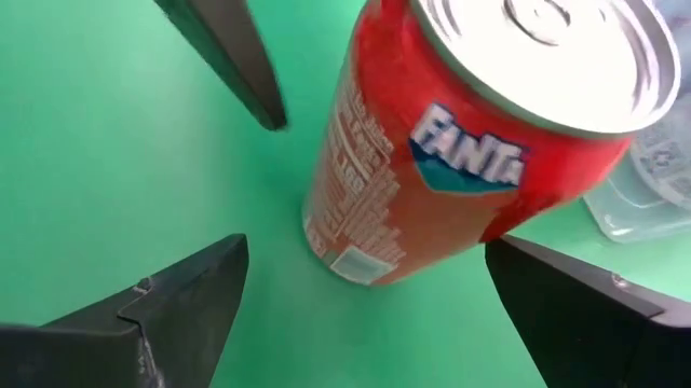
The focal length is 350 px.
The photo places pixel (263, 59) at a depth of 2.9 in.
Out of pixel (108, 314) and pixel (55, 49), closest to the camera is pixel (108, 314).
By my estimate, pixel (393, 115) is 2.5 in from the camera.
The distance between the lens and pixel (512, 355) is 6.2 in.
